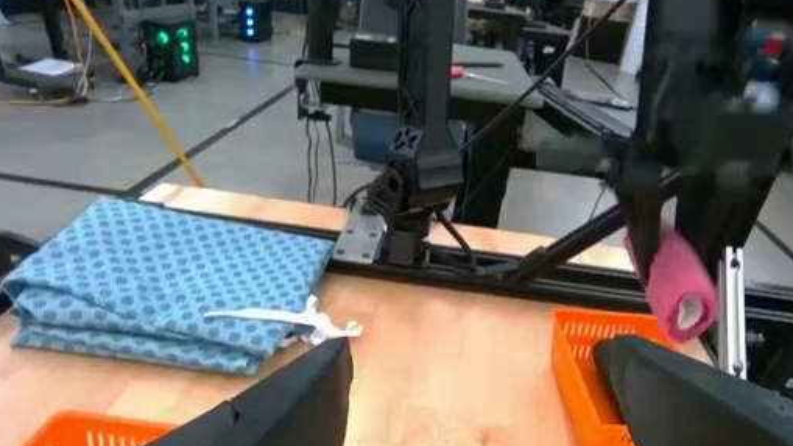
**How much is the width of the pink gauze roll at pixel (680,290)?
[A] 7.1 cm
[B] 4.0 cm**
[B]

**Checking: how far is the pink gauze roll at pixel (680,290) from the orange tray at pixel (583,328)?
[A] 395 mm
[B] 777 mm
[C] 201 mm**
[C]

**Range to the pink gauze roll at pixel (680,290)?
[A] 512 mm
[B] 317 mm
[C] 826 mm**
[B]

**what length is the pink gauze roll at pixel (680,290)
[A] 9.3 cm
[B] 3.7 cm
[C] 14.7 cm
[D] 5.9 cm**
[D]

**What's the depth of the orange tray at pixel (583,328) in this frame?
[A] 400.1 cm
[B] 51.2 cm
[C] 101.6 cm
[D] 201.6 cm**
[B]

